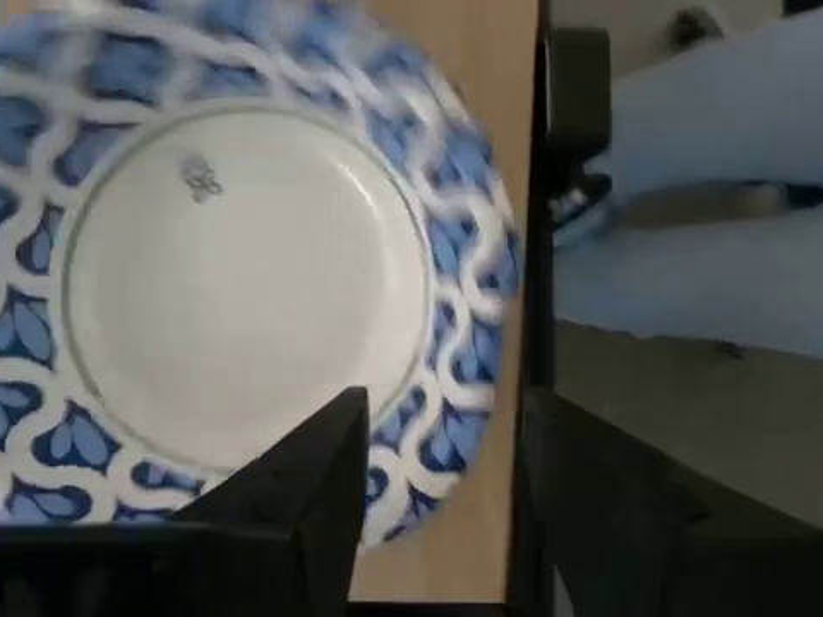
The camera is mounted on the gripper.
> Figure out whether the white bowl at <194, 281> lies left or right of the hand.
Left
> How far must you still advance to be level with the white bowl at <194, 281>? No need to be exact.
Approximately 4 in
